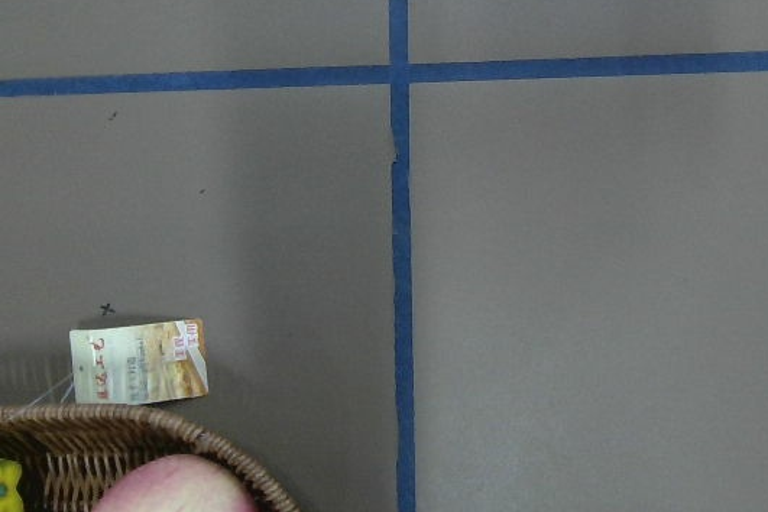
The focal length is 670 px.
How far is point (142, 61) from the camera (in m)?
0.366
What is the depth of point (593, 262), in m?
0.349
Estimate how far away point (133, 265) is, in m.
0.369
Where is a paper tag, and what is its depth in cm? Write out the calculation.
Location: (138, 362)
Edge pixels: (72, 368), (205, 357)
Apparent size = sqrt((205 - 72)^2 + (368 - 357)^2) = 133 px
Physical size ≈ 7.1 cm
Distance = focal length * physical size / apparent size = 670 * 7.1 / 133 = 35.8 cm
